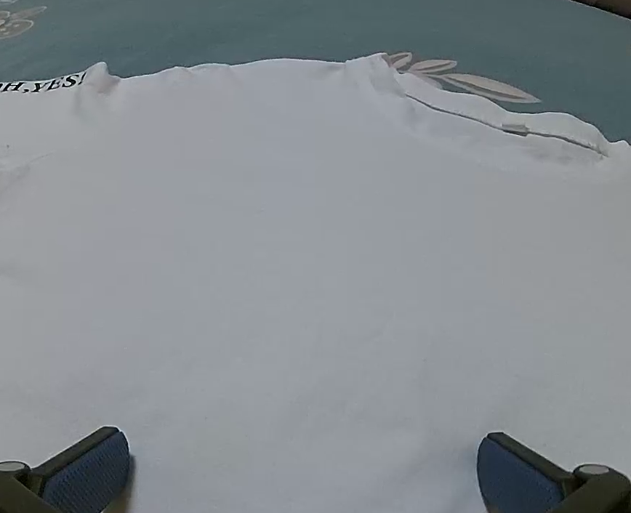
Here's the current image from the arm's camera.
Which has more distance from the camera: point (224, 80) or point (118, 208)?
Answer: point (224, 80)
What's the distance to point (105, 10) from the camera position? A rough figure will do.
Answer: approximately 19 inches
Can you see whether point (406, 5) or point (482, 141) is farther from the camera?
Answer: point (406, 5)
How far does the camera sit from point (41, 175)? A rough figure will do.
Answer: approximately 9 inches
How far does point (482, 141) sit from point (41, 175)? A rough figure will do.
Answer: approximately 9 inches
How much distance lies between point (118, 208) and point (105, 10), point to point? A rough figure will do.
Answer: approximately 15 inches
